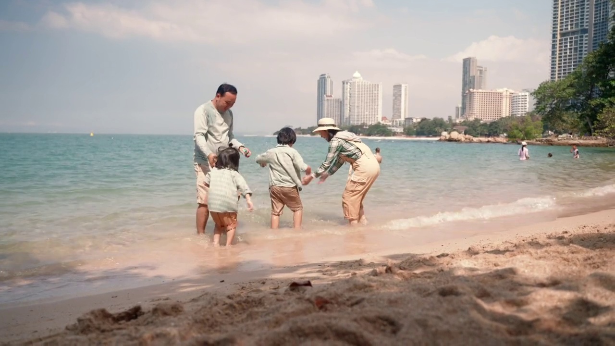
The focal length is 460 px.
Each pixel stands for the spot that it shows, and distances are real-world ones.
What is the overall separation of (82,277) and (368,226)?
13.5ft

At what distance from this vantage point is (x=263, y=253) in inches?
218

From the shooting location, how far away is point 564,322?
7.42 ft

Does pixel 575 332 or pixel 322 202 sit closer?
pixel 575 332

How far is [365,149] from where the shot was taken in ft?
23.3

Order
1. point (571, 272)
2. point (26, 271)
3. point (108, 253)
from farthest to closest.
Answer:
point (108, 253), point (26, 271), point (571, 272)

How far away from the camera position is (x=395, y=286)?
2.97 metres

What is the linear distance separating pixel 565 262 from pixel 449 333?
1780mm

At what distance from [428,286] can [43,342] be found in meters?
2.23

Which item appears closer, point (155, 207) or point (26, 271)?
point (26, 271)

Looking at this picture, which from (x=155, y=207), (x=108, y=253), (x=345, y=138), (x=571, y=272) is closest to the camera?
(x=571, y=272)

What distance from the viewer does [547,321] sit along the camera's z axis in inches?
89.7

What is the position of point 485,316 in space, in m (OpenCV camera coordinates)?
(0.90, 0.73, 2.33)

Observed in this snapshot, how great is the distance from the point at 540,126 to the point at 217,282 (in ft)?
281

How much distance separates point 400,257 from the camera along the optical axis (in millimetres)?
4824

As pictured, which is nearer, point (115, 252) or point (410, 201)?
point (115, 252)

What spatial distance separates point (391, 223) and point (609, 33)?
49.1 meters

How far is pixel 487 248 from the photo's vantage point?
180 inches

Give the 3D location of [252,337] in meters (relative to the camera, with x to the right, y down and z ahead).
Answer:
(-0.27, 0.80, 2.22)

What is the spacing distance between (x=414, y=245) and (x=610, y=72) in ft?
173

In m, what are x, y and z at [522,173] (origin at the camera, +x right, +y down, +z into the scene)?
(8.30, 0.03, 17.72)

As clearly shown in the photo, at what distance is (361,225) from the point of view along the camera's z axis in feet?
23.8

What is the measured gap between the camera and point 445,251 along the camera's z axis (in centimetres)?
489
